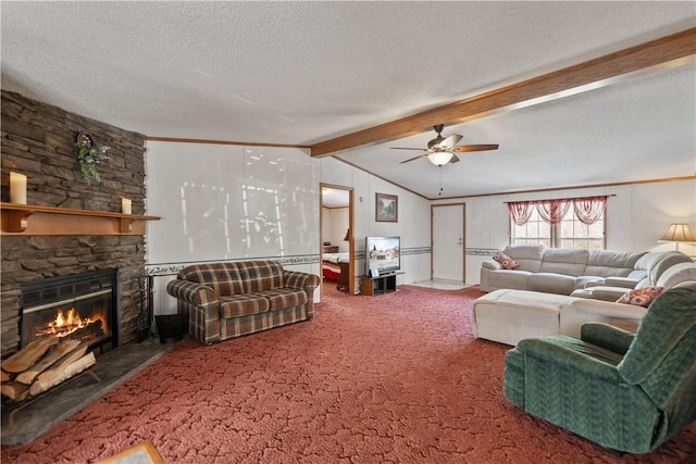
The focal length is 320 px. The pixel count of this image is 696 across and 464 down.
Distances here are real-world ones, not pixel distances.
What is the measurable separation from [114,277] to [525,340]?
13.1 ft

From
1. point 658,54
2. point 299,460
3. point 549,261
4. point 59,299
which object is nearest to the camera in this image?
point 299,460

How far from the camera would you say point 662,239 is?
537 centimetres

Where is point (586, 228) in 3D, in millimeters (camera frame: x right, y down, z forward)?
(4802, -66, 6391)

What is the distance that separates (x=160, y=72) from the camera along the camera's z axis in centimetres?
247

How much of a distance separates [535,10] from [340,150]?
316 cm

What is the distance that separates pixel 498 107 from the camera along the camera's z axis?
119 inches

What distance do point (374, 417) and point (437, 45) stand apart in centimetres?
260

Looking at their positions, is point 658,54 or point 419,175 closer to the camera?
point 658,54

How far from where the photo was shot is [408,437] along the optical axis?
196cm

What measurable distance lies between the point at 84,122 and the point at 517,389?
455cm

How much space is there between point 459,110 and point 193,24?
2492mm

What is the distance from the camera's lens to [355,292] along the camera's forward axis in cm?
623

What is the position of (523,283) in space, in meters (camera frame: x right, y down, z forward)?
(3.30, 0.96, 5.97)

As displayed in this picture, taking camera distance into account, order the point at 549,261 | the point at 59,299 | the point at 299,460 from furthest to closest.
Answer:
the point at 549,261 > the point at 59,299 > the point at 299,460

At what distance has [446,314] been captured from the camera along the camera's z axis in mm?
4723

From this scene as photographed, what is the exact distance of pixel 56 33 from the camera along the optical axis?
1.94m

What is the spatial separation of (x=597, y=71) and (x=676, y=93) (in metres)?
1.20

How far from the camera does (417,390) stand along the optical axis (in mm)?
2508

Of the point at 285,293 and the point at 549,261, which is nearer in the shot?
the point at 285,293

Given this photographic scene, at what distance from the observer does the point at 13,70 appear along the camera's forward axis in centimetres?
231

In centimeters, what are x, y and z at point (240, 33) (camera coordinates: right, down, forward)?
(-68, -127, 203)
